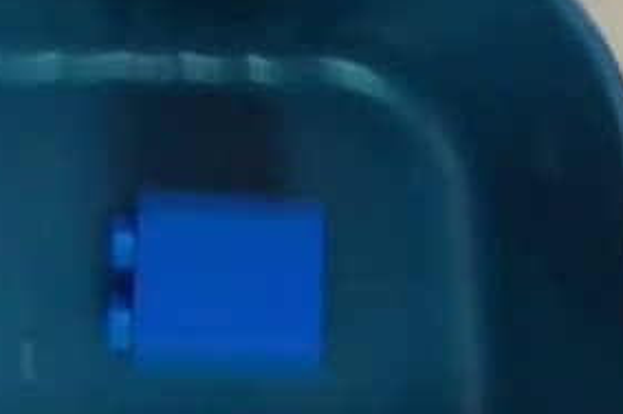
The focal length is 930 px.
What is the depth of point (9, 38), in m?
0.197
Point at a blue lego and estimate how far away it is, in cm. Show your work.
Pixel: (225, 278)
Endpoints: (117, 276), (324, 287)
Size in pixels = sqrt((324 - 117)**2 + (287 - 276)**2) = 207 px
Real size ~ 4.2 cm
Distance = focal length * real size / size in pixels = 930 * 4.2 / 207 = 18.9 cm
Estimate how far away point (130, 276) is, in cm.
18.5
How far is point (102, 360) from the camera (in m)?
0.210
